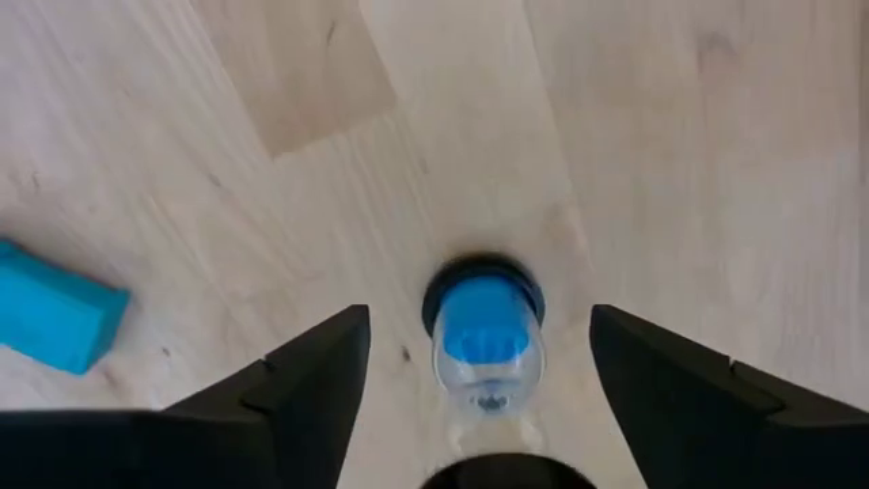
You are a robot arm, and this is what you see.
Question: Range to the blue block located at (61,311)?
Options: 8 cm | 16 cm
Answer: 16 cm

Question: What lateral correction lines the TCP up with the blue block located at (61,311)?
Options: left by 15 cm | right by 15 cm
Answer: left by 15 cm

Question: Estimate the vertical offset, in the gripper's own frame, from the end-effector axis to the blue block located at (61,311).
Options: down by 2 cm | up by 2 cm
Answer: down by 2 cm

